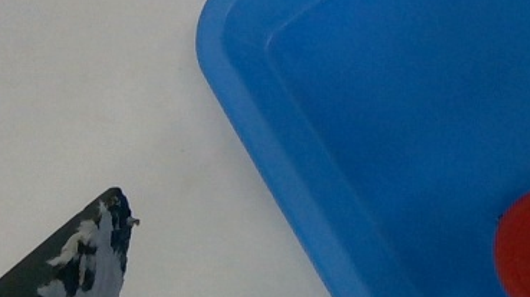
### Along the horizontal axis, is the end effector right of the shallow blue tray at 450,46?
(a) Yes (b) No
(b) No

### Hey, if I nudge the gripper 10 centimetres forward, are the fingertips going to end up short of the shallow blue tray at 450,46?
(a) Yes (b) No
(a) Yes

